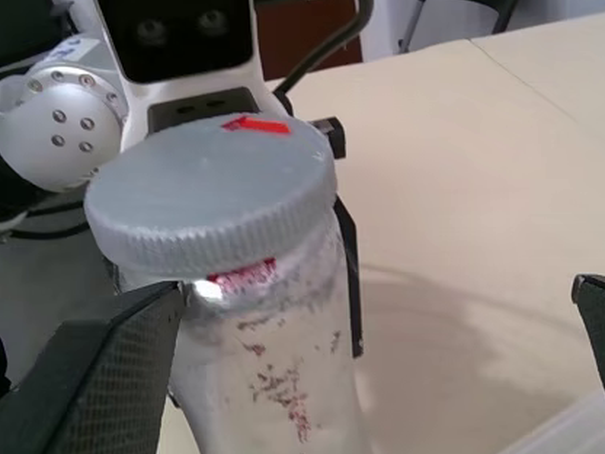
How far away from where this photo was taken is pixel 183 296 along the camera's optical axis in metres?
0.106

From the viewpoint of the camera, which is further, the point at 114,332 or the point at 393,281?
the point at 393,281

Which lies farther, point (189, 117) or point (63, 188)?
point (63, 188)

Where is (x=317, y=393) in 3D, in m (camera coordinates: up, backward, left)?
(-0.036, -0.124, -0.003)

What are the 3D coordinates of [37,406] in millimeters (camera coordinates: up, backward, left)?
(-19, -63, 29)

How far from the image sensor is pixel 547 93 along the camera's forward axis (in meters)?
0.538

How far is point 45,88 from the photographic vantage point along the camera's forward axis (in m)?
0.253

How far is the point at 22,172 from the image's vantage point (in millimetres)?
269

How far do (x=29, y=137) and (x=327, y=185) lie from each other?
19.6 centimetres

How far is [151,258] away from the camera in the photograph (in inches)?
4.07

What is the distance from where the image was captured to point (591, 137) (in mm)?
456

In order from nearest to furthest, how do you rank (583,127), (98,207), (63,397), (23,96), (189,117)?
1. (63,397)
2. (98,207)
3. (189,117)
4. (23,96)
5. (583,127)

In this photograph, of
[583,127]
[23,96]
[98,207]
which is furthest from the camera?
[583,127]

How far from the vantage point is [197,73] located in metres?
0.182

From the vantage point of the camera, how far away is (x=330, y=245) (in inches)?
4.54

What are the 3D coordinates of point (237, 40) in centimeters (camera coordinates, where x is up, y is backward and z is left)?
(5.6, -17.5, 1.9)

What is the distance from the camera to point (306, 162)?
4.46 inches

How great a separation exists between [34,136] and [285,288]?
0.197 m

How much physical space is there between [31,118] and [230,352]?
0.192 meters

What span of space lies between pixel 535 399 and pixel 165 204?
22.0 cm

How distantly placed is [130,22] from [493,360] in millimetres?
226

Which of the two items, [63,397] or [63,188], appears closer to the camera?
[63,397]
